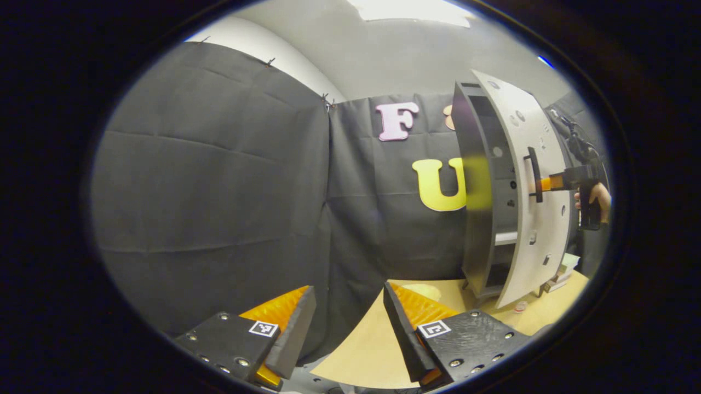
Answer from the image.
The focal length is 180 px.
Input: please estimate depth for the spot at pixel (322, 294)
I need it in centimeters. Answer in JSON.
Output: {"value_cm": 89.8}
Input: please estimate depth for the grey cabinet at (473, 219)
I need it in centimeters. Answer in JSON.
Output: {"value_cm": 57.7}
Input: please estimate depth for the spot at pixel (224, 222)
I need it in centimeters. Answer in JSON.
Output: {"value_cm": 48.8}
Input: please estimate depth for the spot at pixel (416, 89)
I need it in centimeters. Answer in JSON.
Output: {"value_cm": 215.5}
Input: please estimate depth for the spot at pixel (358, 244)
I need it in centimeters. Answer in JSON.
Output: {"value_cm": 103.7}
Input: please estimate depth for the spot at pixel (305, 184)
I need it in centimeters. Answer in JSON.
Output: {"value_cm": 92.1}
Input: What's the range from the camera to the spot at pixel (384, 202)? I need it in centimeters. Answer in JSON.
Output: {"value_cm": 99.2}
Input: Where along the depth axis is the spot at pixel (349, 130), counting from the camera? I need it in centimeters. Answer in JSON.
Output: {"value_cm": 111.0}
